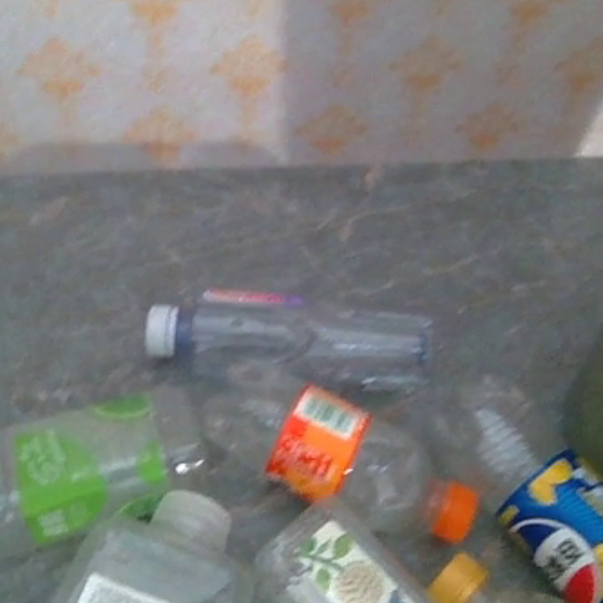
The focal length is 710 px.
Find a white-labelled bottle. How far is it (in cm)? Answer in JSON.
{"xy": [151, 602], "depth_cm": 32.7}
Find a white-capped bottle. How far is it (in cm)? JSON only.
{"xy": [26, 489], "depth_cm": 35.3}
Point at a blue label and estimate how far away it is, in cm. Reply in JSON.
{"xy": [565, 516], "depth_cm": 36.4}
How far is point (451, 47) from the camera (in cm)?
56.4
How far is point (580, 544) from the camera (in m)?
0.357
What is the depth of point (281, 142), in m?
0.609
